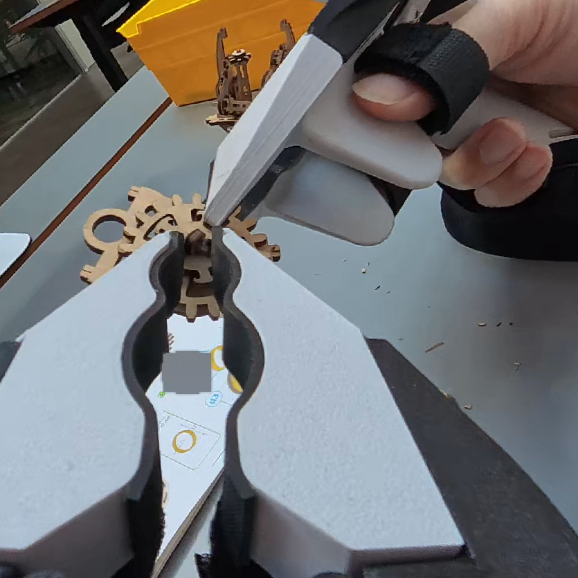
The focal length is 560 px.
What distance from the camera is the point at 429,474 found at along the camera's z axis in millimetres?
76

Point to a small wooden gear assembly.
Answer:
(196,278)

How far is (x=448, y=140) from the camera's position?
8.63 inches

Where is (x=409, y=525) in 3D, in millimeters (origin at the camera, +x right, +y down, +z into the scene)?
(13, 28, 70)

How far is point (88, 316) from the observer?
0.10 meters

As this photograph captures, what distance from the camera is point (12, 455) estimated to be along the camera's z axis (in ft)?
0.23

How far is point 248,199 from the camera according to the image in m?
0.19

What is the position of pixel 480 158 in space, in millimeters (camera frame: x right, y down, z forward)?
(65, -46, 210)

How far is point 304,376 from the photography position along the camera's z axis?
3.52 inches

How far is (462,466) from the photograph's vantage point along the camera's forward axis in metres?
0.08

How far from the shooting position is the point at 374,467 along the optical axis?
0.08 m
